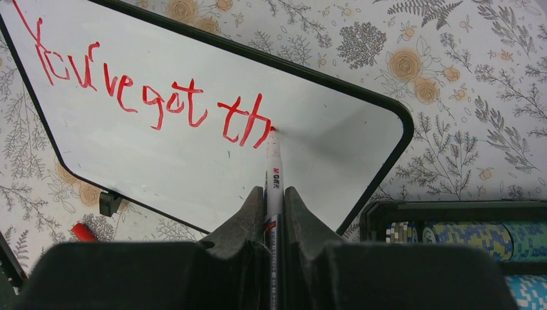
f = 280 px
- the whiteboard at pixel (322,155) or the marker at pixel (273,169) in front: the marker
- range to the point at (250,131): 196 millimeters
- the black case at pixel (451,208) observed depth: 275 millimeters
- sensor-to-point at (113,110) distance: 226 millimeters
